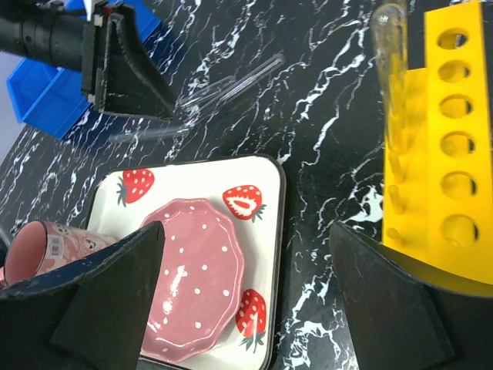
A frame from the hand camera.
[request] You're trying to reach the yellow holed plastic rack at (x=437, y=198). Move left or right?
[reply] Looks like right.
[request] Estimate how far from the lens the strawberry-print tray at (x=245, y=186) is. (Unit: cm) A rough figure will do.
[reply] 39 cm from the camera.
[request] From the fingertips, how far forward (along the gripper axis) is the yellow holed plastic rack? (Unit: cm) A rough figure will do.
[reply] Around 5 cm forward.
